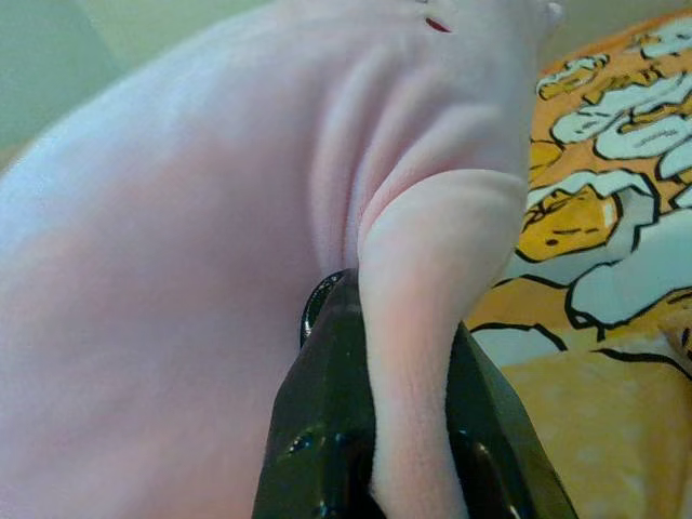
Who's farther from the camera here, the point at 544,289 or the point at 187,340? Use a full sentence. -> In this photo, of the point at 544,289 and the point at 187,340, the more distant one is the point at 544,289.
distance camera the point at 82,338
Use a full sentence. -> The camera sees the point at 82,338 at a depth of 0.089 m.
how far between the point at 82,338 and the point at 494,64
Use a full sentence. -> distance from the point at 82,338 to the point at 494,64 is roughly 0.127 m
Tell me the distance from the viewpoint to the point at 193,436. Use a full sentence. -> Along the camera's viewing axis, the point at 193,436 is 0.085 m out.
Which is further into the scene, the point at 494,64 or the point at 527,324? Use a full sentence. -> Comparing the point at 494,64 with the point at 527,324, the object at greater depth is the point at 527,324.
